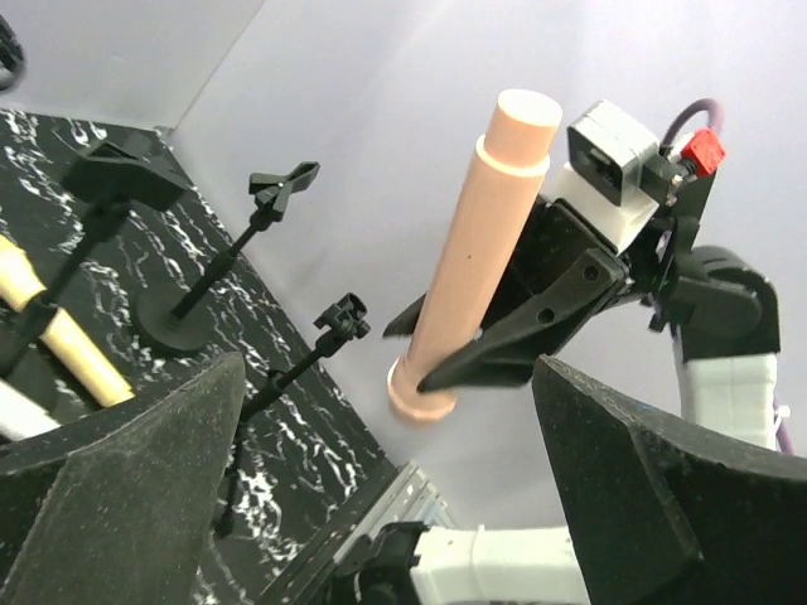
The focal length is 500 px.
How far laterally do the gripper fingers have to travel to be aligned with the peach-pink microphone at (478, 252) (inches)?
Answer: It comes to 1.5 inches to the right.
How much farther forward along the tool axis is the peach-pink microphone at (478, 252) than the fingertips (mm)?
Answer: Something like 79 millimeters.
